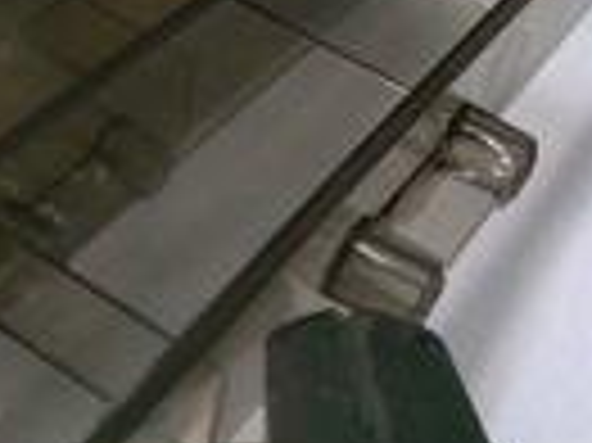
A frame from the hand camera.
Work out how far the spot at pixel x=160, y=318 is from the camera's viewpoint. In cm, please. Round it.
Roughly 17 cm
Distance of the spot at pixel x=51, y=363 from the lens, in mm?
Roughly 155 mm
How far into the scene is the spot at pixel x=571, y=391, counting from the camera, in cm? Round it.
Roughly 17 cm
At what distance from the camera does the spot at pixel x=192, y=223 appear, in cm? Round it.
Roughly 18 cm
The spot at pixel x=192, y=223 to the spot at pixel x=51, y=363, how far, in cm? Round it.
Roughly 4 cm
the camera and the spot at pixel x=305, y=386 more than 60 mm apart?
Yes
